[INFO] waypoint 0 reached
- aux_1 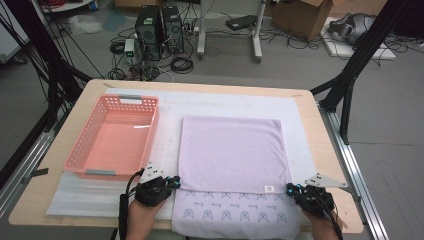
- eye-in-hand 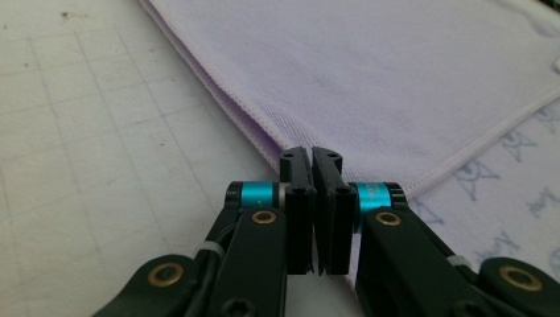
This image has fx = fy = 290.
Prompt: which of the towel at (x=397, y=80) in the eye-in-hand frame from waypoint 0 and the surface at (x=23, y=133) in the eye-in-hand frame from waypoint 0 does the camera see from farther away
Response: The towel at (x=397, y=80) in the eye-in-hand frame from waypoint 0.

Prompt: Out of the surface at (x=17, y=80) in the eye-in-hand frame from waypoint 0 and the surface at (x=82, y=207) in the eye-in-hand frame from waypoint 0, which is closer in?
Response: The surface at (x=82, y=207) in the eye-in-hand frame from waypoint 0.

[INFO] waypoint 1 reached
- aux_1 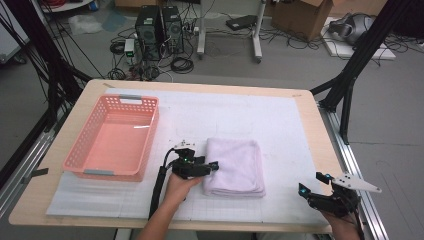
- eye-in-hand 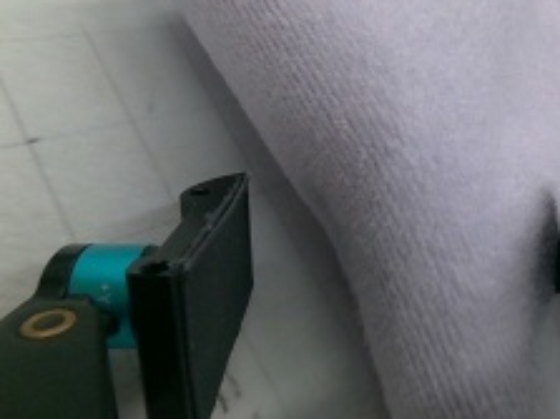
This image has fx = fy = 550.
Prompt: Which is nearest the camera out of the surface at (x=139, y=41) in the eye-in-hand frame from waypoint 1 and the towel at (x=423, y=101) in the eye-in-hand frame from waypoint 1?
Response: The towel at (x=423, y=101) in the eye-in-hand frame from waypoint 1.

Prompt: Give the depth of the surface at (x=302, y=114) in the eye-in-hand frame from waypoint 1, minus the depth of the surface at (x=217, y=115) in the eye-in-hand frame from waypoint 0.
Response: -4.8 cm.

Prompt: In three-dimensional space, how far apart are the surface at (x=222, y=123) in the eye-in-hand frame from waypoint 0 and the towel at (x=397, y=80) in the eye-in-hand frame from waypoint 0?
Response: 12.4 cm.

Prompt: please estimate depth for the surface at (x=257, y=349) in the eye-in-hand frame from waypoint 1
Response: 10.3 cm.

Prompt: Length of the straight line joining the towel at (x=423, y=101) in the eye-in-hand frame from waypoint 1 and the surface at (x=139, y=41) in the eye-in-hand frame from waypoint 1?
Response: 6.9 cm.

